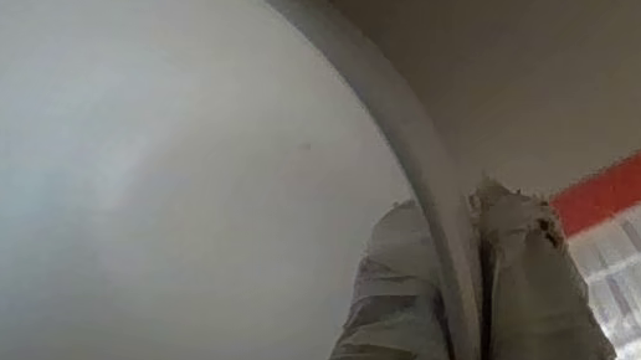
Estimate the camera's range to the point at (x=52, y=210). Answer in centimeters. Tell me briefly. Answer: Roughly 17.8cm from the viewpoint.
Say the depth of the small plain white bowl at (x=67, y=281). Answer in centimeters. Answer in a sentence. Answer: The camera is 18.1cm from the small plain white bowl at (x=67, y=281).
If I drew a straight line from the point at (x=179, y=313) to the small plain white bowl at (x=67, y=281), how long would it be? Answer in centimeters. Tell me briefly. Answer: Estimated: 2.5cm.
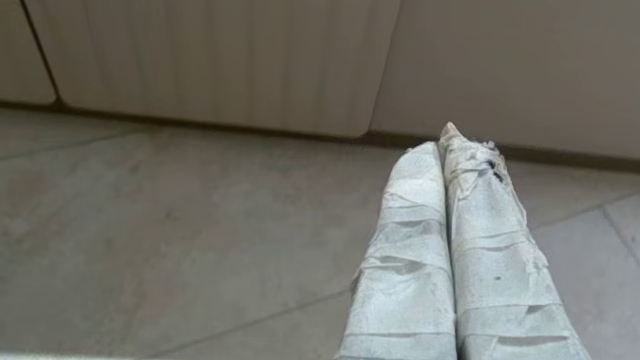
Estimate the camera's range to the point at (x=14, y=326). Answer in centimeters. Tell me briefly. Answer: Roughly 75.7cm from the viewpoint.
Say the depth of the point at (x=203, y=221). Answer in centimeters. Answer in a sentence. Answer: The camera is 84.7cm from the point at (x=203, y=221).
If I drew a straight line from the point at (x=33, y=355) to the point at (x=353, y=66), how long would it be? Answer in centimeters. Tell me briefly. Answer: Estimated: 50.9cm.
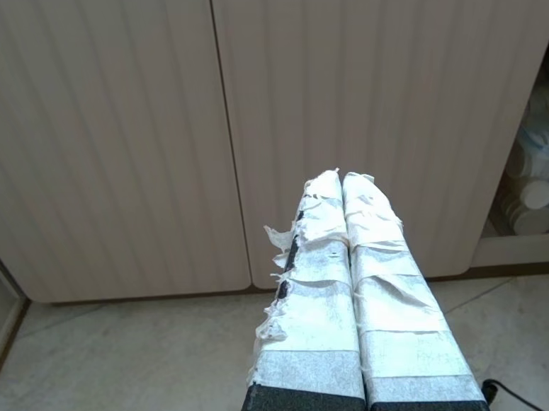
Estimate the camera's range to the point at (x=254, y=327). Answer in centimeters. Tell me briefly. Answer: Roughly 89.0cm from the viewpoint.
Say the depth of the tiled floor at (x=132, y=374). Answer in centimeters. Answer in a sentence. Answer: The camera is 83.6cm from the tiled floor at (x=132, y=374).
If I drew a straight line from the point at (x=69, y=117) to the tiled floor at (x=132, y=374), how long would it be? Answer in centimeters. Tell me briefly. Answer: Estimated: 47.1cm.
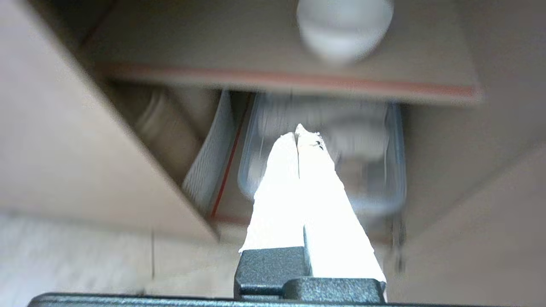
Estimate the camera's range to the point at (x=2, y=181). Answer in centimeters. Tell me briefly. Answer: Roughly 53.8cm from the viewpoint.
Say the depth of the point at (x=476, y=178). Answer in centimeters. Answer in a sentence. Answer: The camera is 31.9cm from the point at (x=476, y=178).
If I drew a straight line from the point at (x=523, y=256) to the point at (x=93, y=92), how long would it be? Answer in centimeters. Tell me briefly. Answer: Estimated: 42.2cm.
